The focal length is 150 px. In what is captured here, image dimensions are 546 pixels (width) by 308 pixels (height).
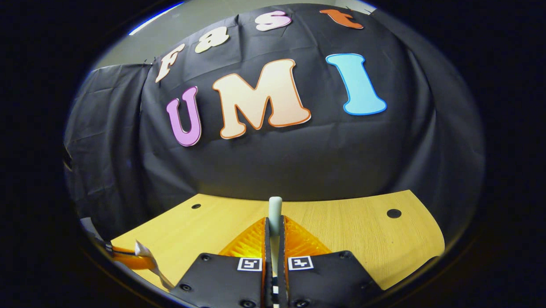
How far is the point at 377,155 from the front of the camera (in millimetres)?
393

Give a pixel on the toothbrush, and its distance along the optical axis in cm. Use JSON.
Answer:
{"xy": [275, 208], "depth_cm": 13.2}

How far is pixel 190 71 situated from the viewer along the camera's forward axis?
510 millimetres

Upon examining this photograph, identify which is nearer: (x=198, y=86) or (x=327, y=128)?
(x=327, y=128)

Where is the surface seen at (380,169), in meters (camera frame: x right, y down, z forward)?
(0.378, 0.057, 0.397)

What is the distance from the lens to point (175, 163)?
0.663m

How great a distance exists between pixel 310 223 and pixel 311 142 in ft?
0.964

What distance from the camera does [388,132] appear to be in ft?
1.189

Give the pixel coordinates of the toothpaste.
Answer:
[141, 249]

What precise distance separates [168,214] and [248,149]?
0.547m

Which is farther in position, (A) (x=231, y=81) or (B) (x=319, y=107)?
(A) (x=231, y=81)

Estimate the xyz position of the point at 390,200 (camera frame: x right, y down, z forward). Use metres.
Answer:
(0.405, 0.176, 0.343)

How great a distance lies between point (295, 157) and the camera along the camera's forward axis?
488 millimetres

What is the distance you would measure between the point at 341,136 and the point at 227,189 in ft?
1.764

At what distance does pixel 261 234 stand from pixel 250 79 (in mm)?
552

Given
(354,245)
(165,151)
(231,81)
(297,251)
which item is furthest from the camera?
(165,151)

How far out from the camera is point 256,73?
463 millimetres

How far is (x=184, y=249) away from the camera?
0.277 metres

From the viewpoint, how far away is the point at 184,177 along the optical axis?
68.0 cm
